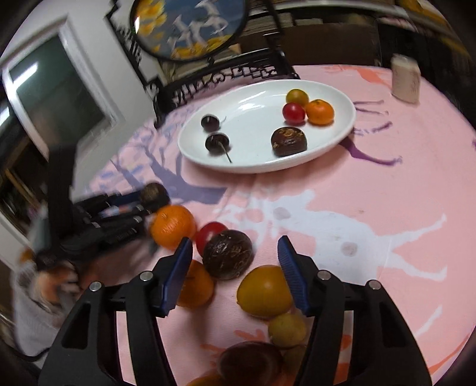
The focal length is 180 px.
The width across the dark brown fruit @ x=228, y=252 works out to 3.8 cm.
The estimated depth of the dark brown fruit @ x=228, y=252 from the camera is 11.7 cm.
The distance from the camera to the dark wrinkled fruit @ x=210, y=123 is 27.0 cm.
Going straight from the dark wrinkled fruit @ x=210, y=123 to the white plate @ x=252, y=109 covers 8.6 cm.
